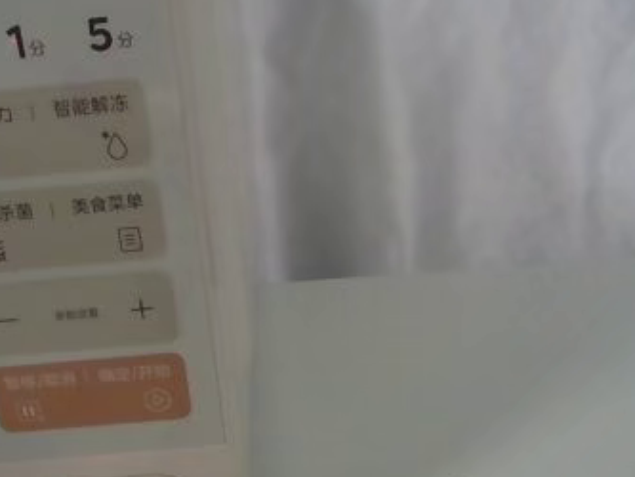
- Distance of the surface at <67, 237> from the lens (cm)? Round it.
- Roughly 20 cm from the viewpoint.
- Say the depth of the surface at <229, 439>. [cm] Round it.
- 23 cm.
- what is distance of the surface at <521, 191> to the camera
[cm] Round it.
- About 57 cm from the camera.
